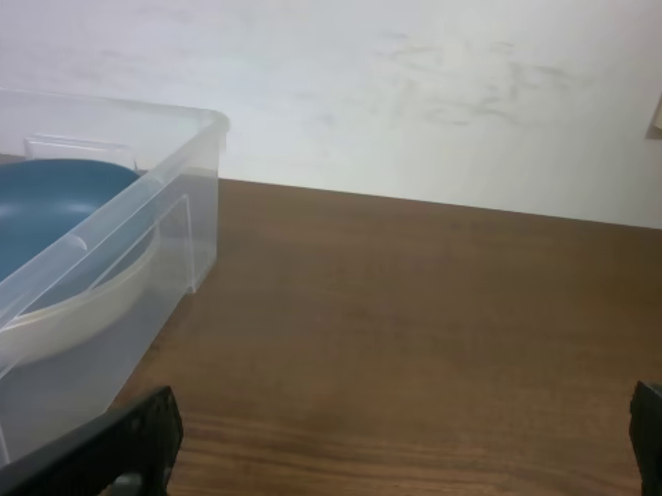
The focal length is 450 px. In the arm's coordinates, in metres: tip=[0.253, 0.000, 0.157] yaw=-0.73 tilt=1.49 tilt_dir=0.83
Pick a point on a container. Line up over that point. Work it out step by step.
Container: pixel (37, 383)
Going straight down, the gripper lands: below the picture
Offset right in the picture ≈ -0.154 m
Offset up in the picture ≈ 0.079 m
Picture right, in the arm's axes = (cos(yaw), sin(yaw)) = (cos(-0.73), sin(-0.73)) = (0.745, -0.667)
Picture up, in the arm's axes = (-sin(yaw), cos(yaw)) = (0.667, 0.745)
Move = offset right * picture right + offset up * picture up = -0.154 * (0.745, -0.667) + 0.079 * (0.667, 0.745) = (-0.062, 0.162) m
Goal = tip + move = (0.253, 0.000) + (-0.062, 0.162) = (0.191, 0.162) m
Distance to move = sqrt((-0.062)^2 + 0.162^2) = 0.173 m
Lined up to begin with (within 0.02 m)? 0.173 >= 0.02, so no
